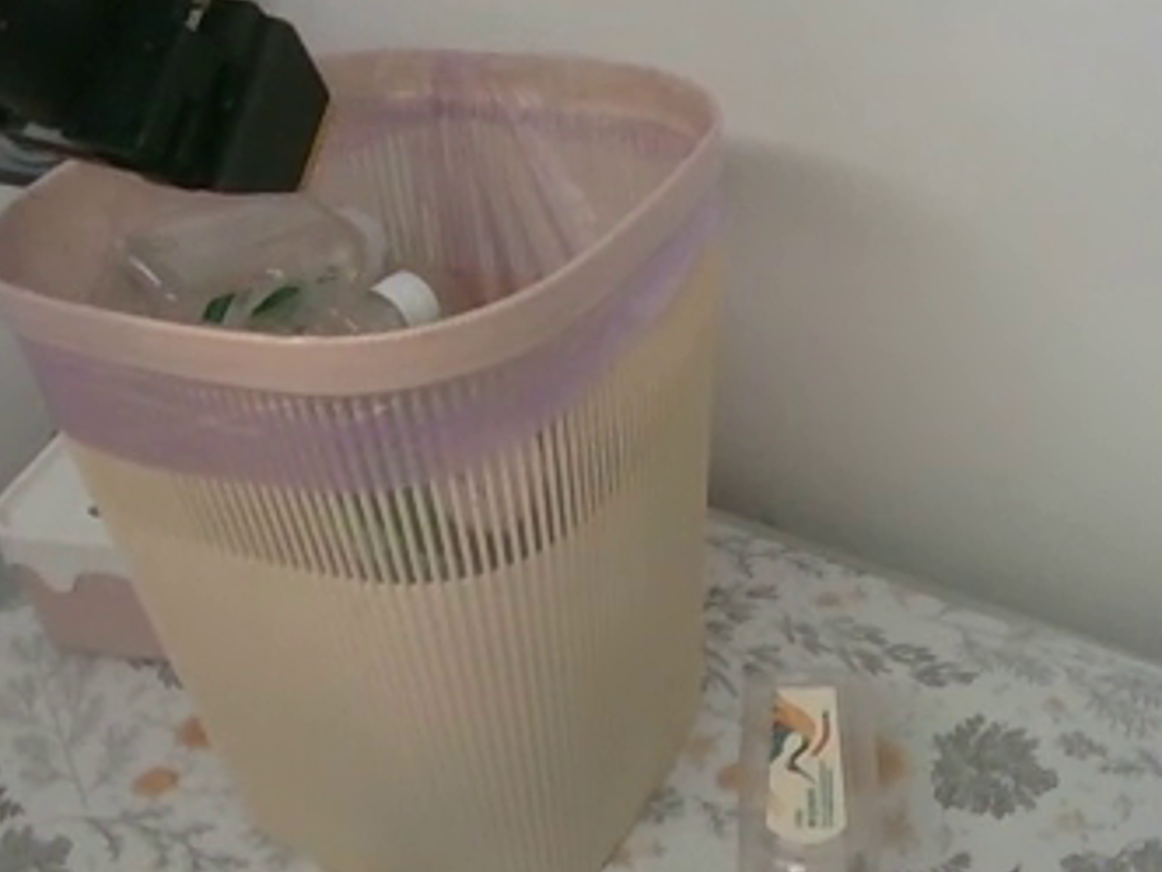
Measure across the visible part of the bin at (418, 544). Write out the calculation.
True span ~ 36.5 cm
Edges: (324, 867), (361, 56)
Span in pixels = sqrt((361 - 324)**2 + (867 - 56)**2) = 812 px
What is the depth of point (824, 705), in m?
0.591
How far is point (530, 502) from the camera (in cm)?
47.3
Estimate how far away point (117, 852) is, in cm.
65.1
